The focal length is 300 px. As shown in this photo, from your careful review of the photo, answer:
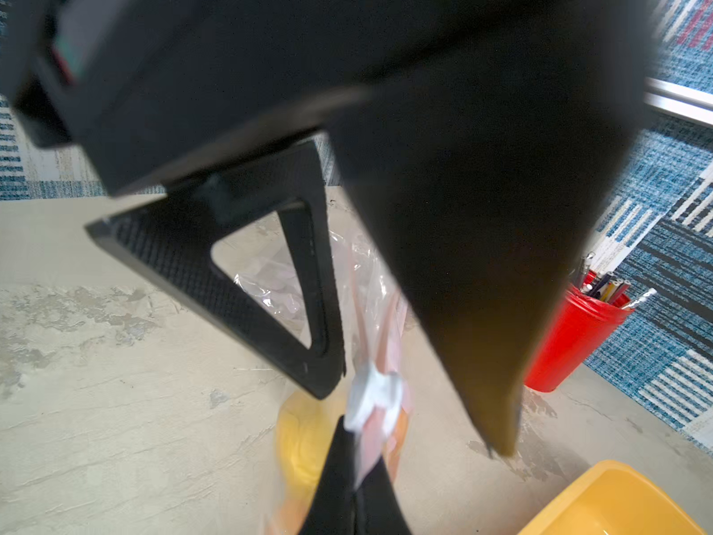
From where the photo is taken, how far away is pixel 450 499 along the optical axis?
0.930ft

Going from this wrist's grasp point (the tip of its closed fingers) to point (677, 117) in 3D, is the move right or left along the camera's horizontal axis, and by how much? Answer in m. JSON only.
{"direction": "right", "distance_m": 0.457}

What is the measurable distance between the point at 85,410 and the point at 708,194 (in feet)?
2.556

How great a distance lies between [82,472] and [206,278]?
0.246m

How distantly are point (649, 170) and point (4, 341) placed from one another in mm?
817

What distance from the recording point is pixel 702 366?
1.550 feet

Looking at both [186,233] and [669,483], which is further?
[669,483]

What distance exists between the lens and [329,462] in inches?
2.92

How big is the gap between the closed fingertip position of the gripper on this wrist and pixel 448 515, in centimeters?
25.0

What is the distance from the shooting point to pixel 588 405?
0.458 m

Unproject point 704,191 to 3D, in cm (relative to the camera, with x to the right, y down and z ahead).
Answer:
(50.4, -10.3, 43.9)

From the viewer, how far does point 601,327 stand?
1.255 feet

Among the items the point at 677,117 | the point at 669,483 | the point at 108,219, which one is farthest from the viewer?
the point at 677,117

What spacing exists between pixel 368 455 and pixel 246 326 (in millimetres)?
45

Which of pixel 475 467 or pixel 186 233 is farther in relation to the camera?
pixel 475 467

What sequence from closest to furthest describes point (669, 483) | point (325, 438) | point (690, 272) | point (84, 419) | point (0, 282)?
1. point (325, 438)
2. point (84, 419)
3. point (0, 282)
4. point (669, 483)
5. point (690, 272)

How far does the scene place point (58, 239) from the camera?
0.359 meters

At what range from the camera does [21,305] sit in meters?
0.285

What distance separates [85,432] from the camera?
0.228m

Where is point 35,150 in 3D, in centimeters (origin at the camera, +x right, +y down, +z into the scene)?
(-46.3, -15.7, 42.5)

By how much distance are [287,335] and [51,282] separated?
14.62 inches

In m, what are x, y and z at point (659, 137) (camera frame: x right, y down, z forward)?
(0.457, -0.182, 0.456)

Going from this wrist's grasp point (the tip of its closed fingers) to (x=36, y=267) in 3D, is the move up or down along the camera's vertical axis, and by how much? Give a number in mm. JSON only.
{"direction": "up", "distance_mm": 50}

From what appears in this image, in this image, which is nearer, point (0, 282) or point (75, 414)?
point (75, 414)

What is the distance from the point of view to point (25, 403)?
229 millimetres

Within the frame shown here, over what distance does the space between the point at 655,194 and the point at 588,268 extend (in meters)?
0.225

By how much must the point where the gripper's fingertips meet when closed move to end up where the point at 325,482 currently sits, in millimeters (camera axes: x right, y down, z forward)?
(-7, -5, -28)
